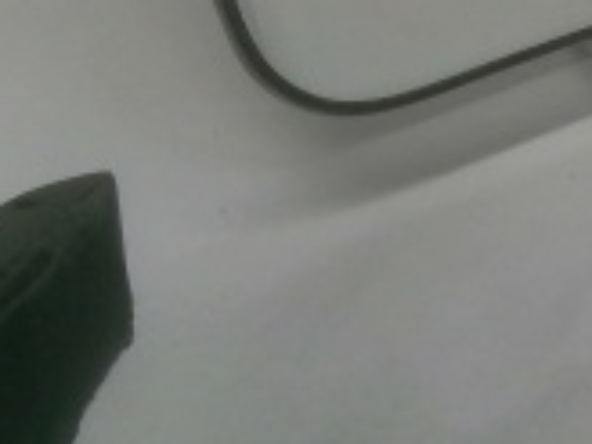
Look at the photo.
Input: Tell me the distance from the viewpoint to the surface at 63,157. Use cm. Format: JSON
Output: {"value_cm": 23.3}
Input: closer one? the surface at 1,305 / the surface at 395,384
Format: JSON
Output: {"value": "surface at 1,305"}
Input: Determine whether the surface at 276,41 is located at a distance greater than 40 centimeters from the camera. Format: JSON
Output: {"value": false}
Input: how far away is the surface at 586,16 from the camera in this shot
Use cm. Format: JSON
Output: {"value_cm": 20.0}
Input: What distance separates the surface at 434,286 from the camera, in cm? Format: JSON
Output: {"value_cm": 19.2}
